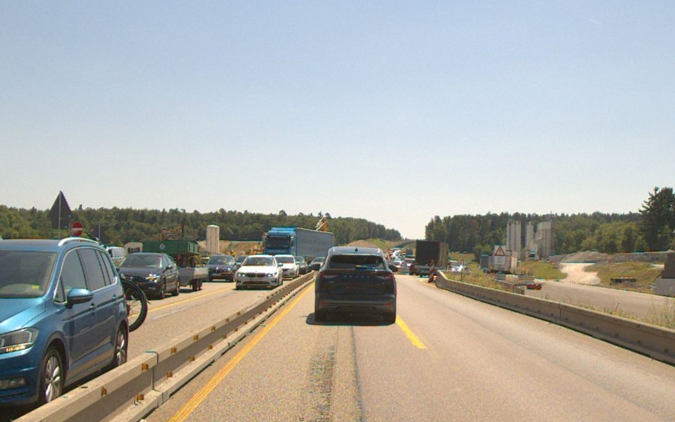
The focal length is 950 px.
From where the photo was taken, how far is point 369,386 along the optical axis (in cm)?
1081

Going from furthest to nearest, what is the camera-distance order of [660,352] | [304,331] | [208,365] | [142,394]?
[304,331] → [660,352] → [208,365] → [142,394]

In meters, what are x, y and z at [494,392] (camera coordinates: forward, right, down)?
(10.60, 1.77, 1.94)

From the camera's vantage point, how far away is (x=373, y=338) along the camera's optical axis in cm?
1686

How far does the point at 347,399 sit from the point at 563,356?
21.0ft

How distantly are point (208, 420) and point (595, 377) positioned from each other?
222 inches

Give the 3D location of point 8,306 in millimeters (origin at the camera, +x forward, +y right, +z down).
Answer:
(9257, -3164, 879)

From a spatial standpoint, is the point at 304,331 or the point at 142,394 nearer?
the point at 142,394

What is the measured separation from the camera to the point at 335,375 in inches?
464

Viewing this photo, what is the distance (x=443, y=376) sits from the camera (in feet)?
39.0

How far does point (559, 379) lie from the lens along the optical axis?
11.9 meters

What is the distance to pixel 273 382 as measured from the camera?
1111 cm

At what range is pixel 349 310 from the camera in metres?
19.9

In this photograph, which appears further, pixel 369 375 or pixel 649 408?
pixel 369 375

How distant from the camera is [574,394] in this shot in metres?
10.7

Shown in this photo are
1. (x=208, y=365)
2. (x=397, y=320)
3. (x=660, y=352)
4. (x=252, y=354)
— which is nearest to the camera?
(x=208, y=365)

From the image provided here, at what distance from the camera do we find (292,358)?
1370 centimetres

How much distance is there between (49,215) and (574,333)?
25.5 meters

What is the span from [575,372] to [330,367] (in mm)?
3358

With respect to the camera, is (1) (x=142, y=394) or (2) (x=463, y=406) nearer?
(1) (x=142, y=394)

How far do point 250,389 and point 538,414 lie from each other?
10.7 ft

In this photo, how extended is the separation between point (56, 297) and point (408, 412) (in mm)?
3630

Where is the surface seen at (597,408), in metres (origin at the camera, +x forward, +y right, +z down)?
(9.63, 2.67, 1.93)
